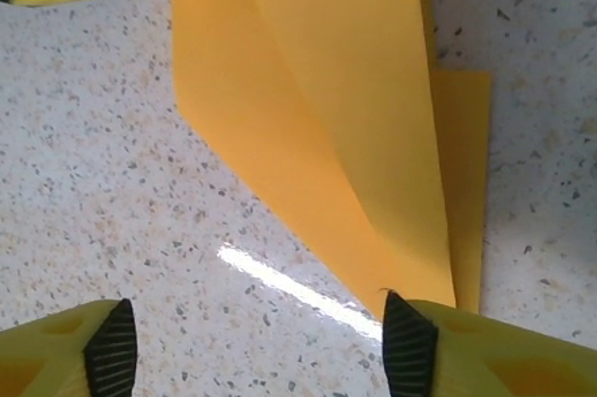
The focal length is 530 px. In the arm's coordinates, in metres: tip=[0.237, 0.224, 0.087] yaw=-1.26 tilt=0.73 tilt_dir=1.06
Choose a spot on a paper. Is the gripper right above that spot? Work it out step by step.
Paper: pixel (302, 65)
Spot straight below the gripper: (386, 259)
Offset right in the image ~ -0.015 m
Offset up in the image ~ 0.055 m
Image right, in the arm's axes = (cos(yaw), sin(yaw)) = (cos(-1.26), sin(-1.26)) = (0.306, -0.952)
Image up, in the arm's axes = (-sin(yaw), cos(yaw)) = (0.952, 0.306)
Move = offset right * image right + offset up * image up = -0.015 * (0.306, -0.952) + 0.055 * (0.952, 0.306) = (0.048, 0.031) m
New position = tip + move = (0.237, 0.224) + (0.048, 0.031) = (0.285, 0.255) m
Distance to move = sqrt(0.048**2 + 0.031**2) = 0.057 m
Lined up (within 0.02 m)? 0.057 >= 0.02, so no
